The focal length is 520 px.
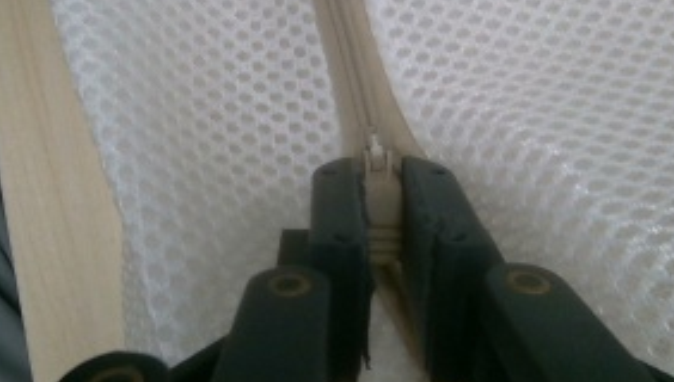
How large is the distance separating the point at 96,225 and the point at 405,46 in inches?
3.55

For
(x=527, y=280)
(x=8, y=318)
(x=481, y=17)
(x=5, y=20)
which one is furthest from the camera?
(x=8, y=318)

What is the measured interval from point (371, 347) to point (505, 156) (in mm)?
42

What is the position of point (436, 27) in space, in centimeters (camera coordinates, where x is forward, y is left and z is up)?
(10.5, -2.0, 3.4)

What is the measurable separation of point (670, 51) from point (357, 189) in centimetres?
9.2

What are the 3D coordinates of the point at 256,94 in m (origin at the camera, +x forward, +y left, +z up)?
(0.101, 0.016, 0.019)

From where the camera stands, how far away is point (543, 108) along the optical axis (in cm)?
10.3

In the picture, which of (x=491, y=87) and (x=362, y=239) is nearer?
(x=362, y=239)

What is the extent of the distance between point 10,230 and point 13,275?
8.0cm

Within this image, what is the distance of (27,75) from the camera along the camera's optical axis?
142 millimetres

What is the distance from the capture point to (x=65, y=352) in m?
0.13

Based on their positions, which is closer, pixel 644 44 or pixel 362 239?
pixel 362 239

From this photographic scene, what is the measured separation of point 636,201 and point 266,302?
0.09m

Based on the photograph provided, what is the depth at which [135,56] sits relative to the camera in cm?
10.0

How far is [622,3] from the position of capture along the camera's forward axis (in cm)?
12.5

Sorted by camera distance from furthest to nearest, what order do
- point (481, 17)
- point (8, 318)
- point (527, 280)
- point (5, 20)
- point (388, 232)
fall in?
point (8, 318)
point (5, 20)
point (481, 17)
point (388, 232)
point (527, 280)

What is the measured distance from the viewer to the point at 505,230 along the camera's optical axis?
0.10m

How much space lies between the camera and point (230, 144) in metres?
0.10

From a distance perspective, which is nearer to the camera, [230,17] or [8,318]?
[230,17]

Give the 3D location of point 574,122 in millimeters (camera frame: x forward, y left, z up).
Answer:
(118, -54, 16)

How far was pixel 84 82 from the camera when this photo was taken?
0.10m

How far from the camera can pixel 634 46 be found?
0.12 metres

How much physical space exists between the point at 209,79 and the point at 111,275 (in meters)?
0.06
